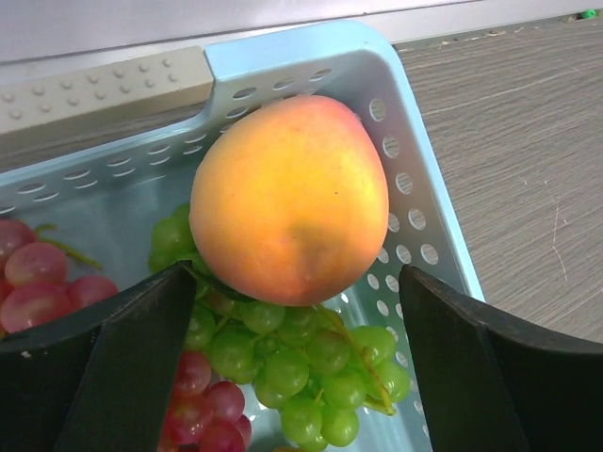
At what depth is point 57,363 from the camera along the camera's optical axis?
0.064m

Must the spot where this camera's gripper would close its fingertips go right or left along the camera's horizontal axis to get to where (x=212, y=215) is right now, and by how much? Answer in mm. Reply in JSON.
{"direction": "left", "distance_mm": 25}

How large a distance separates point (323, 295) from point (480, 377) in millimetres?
52

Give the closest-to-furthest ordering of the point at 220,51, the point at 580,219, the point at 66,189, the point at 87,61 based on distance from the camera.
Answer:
the point at 220,51 < the point at 66,189 < the point at 87,61 < the point at 580,219

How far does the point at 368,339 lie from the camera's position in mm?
158

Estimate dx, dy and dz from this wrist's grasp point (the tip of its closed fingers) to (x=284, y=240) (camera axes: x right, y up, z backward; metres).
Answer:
(-0.003, 0.013, 0.038)

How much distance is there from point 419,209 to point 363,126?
3.8cm

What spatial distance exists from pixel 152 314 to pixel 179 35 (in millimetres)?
139

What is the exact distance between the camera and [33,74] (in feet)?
0.508

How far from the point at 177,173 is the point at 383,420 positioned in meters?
0.174

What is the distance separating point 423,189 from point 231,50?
0.076 meters

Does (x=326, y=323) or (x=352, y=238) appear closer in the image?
(x=352, y=238)

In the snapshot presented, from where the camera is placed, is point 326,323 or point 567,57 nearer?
point 326,323

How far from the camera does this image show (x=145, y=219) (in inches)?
6.58

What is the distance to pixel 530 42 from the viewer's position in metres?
0.269

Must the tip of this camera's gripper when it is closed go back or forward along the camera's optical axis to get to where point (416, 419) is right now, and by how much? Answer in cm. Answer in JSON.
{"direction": "forward", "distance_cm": 5.3}

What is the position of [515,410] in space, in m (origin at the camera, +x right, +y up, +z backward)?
(0.040, -0.034, -0.069)

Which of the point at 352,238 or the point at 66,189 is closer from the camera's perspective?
the point at 352,238

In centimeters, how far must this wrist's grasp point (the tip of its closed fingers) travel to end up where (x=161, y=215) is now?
6.9

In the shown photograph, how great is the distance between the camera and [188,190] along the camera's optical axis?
174mm

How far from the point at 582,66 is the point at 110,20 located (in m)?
0.335

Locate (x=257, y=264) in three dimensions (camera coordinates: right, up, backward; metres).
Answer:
(-0.013, -0.011, -0.113)

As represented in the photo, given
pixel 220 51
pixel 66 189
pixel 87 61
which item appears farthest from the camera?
pixel 87 61

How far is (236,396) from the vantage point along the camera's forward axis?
0.494ft

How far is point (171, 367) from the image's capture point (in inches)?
4.74

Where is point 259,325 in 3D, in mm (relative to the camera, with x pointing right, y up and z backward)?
(-16, -37, -142)

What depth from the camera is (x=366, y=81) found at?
0.415ft
